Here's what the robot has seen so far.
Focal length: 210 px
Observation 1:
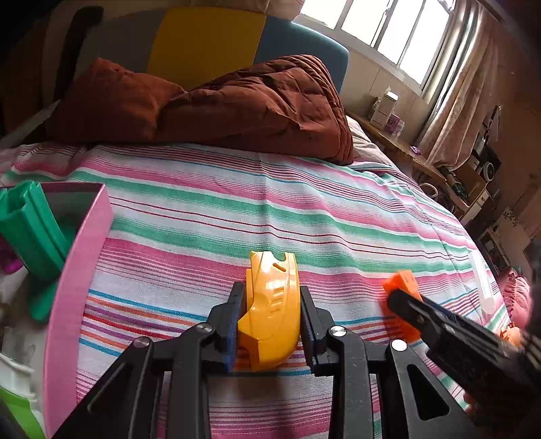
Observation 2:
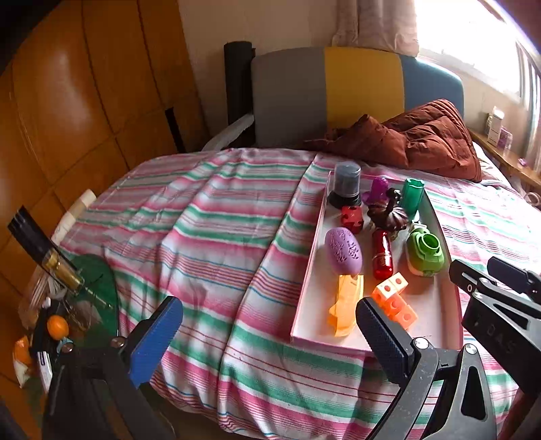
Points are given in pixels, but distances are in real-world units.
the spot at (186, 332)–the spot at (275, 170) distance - 15 in
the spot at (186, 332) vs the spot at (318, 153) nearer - The spot at (186, 332)
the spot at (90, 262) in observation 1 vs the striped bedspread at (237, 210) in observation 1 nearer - The spot at (90, 262) in observation 1
